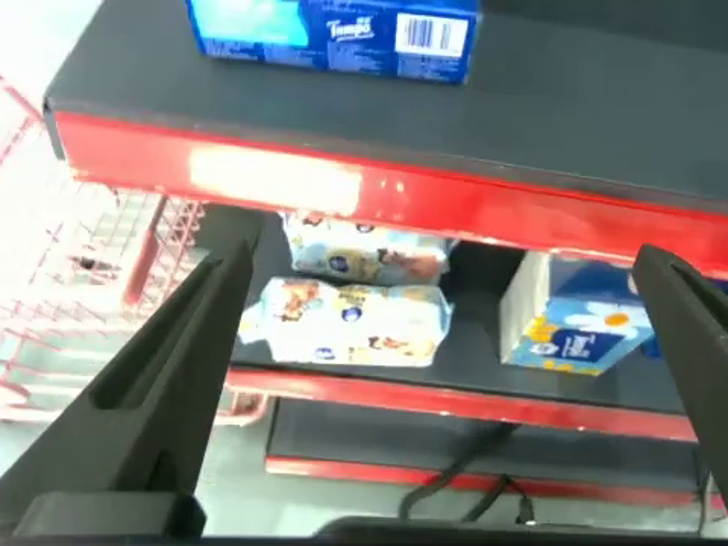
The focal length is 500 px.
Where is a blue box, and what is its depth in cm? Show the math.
Location: (401, 38)
Endpoints: (199, 41), (473, 41)
Span in the image = 473 - 199 = 274 px
Real span ≈ 15.8 cm
Depth = focal length × real span / span in the image = 500 × 15.8 / 274 = 28.8 cm
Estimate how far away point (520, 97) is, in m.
0.303
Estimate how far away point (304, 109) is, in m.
0.284
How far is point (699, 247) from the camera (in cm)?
27.9
